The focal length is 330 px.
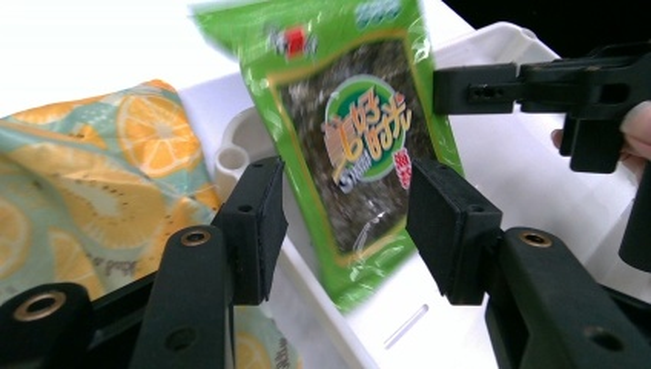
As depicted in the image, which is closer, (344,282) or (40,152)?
(40,152)

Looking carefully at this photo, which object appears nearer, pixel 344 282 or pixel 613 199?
pixel 344 282

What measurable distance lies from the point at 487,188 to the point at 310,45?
0.174 meters

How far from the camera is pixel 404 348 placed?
170mm

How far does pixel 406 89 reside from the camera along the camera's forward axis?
7.04 inches

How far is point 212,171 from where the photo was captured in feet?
0.631

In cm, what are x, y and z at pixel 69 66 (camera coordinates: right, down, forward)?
(-16.0, -7.4, 20.6)

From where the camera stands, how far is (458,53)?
28.9 cm

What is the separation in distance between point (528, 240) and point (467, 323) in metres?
0.137

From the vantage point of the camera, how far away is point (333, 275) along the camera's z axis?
159mm

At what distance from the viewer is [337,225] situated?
16.4cm

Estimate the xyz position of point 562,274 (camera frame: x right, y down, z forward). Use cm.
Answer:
(4.4, 1.7, 6.1)

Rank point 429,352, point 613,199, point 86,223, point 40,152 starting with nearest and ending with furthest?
point 40,152
point 86,223
point 429,352
point 613,199

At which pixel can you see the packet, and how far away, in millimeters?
(356, 139), 167 millimeters

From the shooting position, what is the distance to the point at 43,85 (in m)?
0.195

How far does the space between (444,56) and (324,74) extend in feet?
0.550

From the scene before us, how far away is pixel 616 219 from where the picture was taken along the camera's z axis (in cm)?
26.6

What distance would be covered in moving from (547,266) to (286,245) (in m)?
0.101
